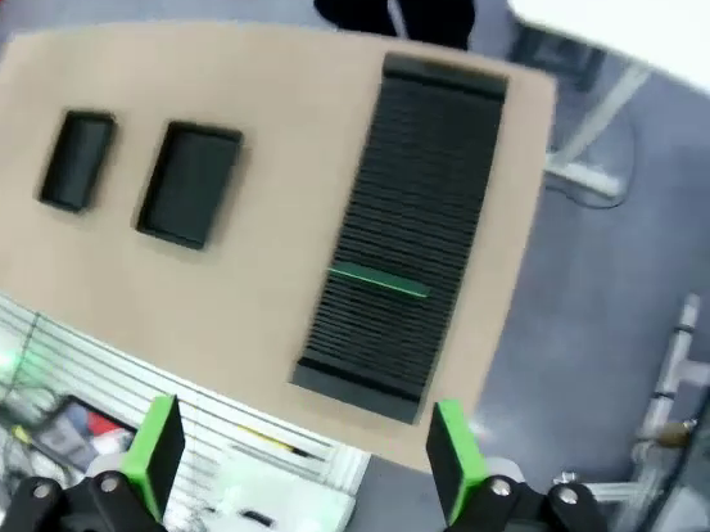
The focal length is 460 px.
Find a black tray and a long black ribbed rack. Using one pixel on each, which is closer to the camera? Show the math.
Black tray: at (198, 153), depth ≈ 70.6 cm
Long black ribbed rack: at (417, 197), depth ≈ 59.2 cm
Depths: 59.2 < 70.6
Closer to the camera: long black ribbed rack
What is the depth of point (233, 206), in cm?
68.7
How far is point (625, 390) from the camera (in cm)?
126.2
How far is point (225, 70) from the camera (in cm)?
70.5
